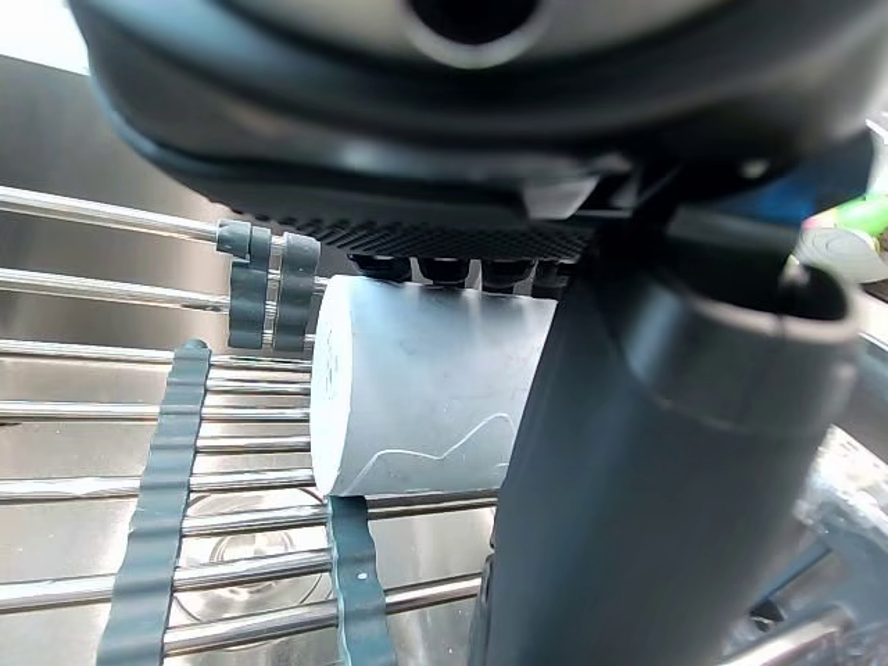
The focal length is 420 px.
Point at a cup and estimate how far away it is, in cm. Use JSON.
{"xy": [418, 403], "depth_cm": 8.9}
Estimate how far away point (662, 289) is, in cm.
4.8
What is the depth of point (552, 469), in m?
0.063
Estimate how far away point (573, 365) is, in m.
0.060
